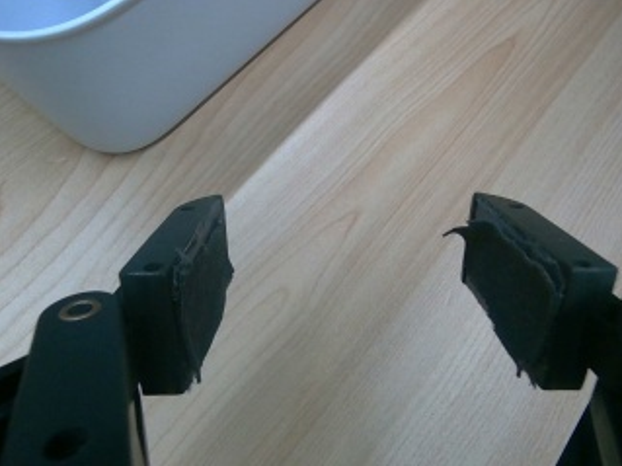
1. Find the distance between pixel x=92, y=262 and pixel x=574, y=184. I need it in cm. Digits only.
22.8
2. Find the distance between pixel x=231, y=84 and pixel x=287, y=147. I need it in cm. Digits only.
4.7
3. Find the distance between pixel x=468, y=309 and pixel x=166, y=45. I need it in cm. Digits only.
16.3
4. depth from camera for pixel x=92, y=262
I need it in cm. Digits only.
18.3
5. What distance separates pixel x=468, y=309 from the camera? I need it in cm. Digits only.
18.1
